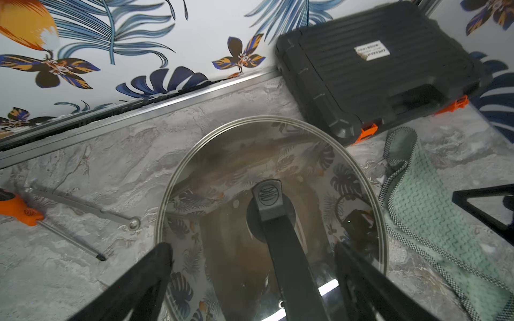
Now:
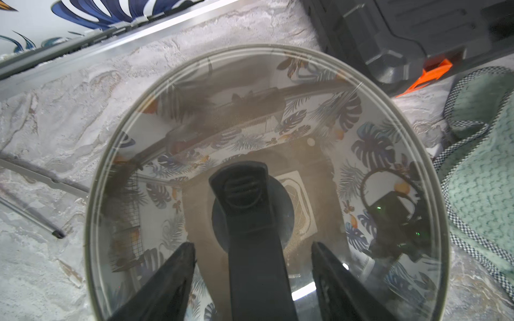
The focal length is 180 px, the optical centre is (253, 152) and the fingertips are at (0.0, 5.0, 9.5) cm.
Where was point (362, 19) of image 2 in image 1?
[324, 101]
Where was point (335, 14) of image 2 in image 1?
[309, 97]
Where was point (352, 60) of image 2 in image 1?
[321, 124]
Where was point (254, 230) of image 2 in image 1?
[277, 216]
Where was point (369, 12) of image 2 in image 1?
[327, 97]
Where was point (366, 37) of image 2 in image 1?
[327, 111]
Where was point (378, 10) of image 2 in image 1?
[332, 97]
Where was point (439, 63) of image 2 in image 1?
[371, 126]
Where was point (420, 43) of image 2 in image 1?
[357, 116]
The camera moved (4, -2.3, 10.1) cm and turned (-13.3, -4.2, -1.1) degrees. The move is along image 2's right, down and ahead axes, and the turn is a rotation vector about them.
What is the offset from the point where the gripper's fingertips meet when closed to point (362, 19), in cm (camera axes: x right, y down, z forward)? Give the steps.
In image 1: (324, 101)
Lens distortion: small
With the camera's turn undone = (324, 101) rotated by (13.3, 4.2, 1.1) degrees = (350, 51)
Disparity in y = 51 - 19 = 32 px
Pixels from centre = 51 - 152 = -101 px
Depth = (focal length * move down - pixels from centre * move ahead) / disparity = (180 * (-2.3) - (-101) * 10.1) / 32 = (-414 - (-1020.1)) / 32 = 606.1 / 32 = 18.9 cm
Right of the camera ~ 11.5 cm
Down from the camera ~ -13.1 cm
Offset = (right, down, depth) - fingertips = (11.5, -13.1, 18.9) - (0.0, 5.0, 9.5) = (11.5, -18.1, 9.4) cm
If I closed now, would that point be between the fingertips? no
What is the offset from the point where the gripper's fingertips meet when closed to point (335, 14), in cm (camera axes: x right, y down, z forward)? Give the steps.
In image 1: (309, 97)
Lens distortion: small
With the camera's turn undone = (309, 97) rotated by (13.3, 4.2, 1.1) degrees = (333, 46)
Disparity in y = 46 - 14 = 32 px
Pixels from centre = 46 - 152 = -106 px
Depth = (focal length * move down - pixels from centre * move ahead) / disparity = (180 * (-2.3) - (-106) * 10.1) / 32 = (-414 - (-1070.6)) / 32 = 656.6 / 32 = 20.5 cm
Right of the camera ~ 9.4 cm
Down from the camera ~ -14.8 cm
Offset = (right, down, depth) - fingertips = (9.4, -14.8, 20.5) - (0.0, 5.0, 9.5) = (9.4, -19.8, 11.0) cm
If I closed now, would that point be between the fingertips? no
